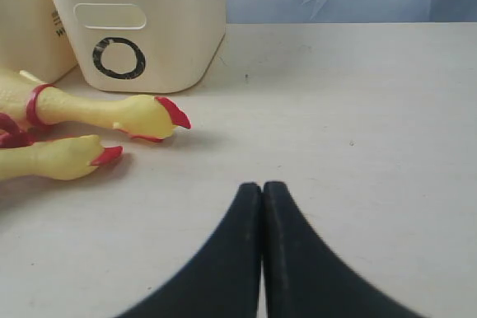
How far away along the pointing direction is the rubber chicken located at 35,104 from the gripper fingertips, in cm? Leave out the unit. 28.8
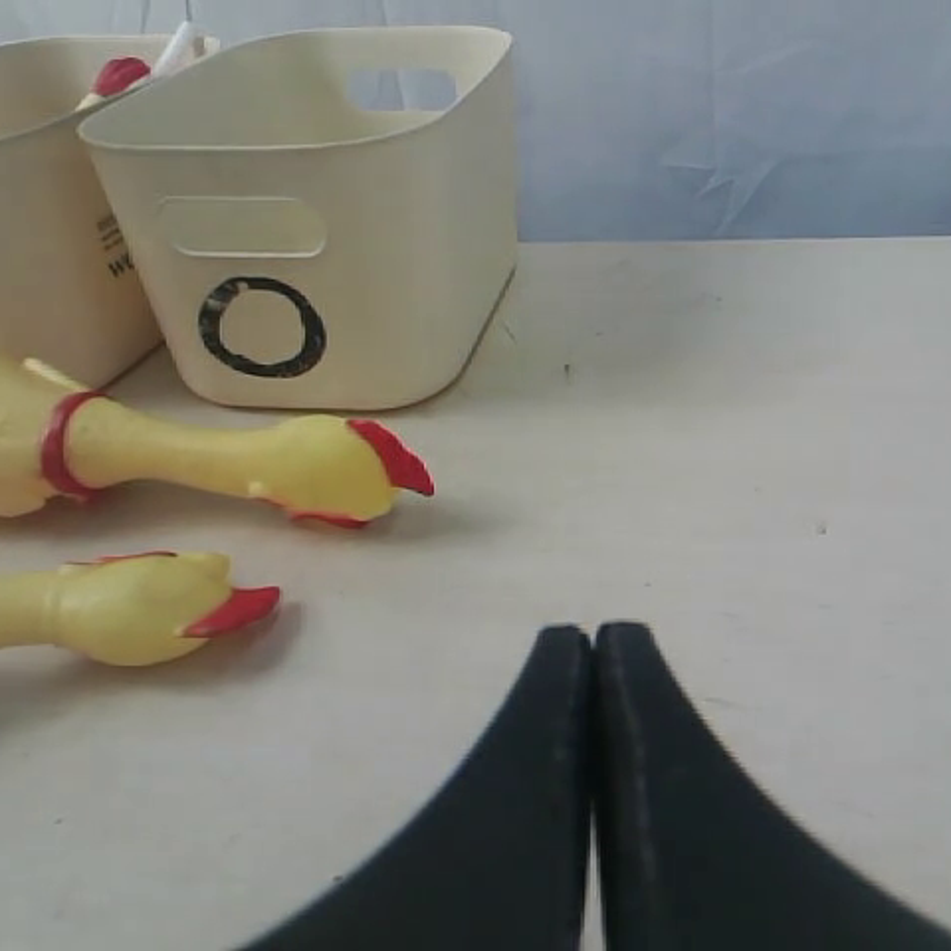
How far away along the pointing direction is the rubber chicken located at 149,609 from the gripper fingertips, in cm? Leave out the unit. 20.2
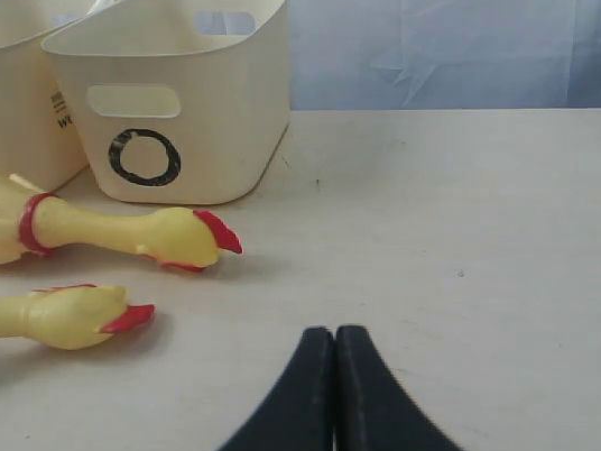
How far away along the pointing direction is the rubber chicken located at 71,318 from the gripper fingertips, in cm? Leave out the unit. 20.0
